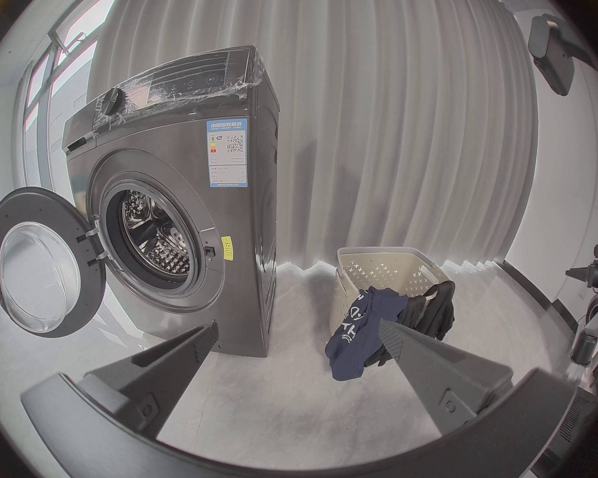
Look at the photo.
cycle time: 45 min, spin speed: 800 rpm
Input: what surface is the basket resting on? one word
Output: Floor
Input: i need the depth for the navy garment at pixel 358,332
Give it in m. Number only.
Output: 0.415
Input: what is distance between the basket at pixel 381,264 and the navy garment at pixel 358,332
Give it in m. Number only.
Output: 0.345
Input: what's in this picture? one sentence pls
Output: A dark front-loading washing machine with its door open stands next to a light basket with dark clothes hanging over its edge.
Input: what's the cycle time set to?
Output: 45 min
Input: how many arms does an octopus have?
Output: Eight arms
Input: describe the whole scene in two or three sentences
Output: A fisheye view shows a dark grey front-loader with its door open and a basket of dark clothes on the floor to its right. A pale pleated curtain hangs behind them, with windows on the left. Two dark gripper fingers reach in from the bottom of the frame.
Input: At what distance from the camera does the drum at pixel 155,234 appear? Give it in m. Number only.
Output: 0.606
